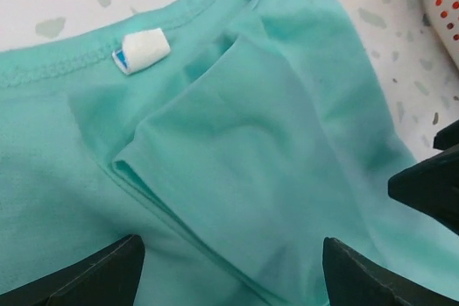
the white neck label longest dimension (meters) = 0.03
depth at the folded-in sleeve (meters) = 0.17
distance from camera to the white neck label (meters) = 0.17
